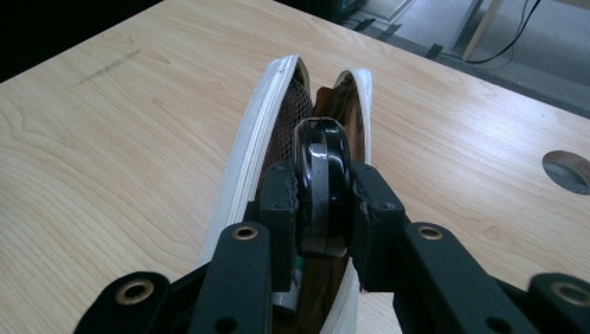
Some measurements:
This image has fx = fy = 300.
depth gap the surface at (112, 53) vs the surface at (21, 280): 157 mm
depth gap the surface at (564, 100) vs the surface at (142, 206): 984 mm
proximity winner the surface at (194, 228) vs the surface at (455, 148): The surface at (194, 228)
the surface at (185, 235) z-depth: 239 mm
point-to-point distance the surface at (194, 228)–the surface at (142, 206): 51 mm
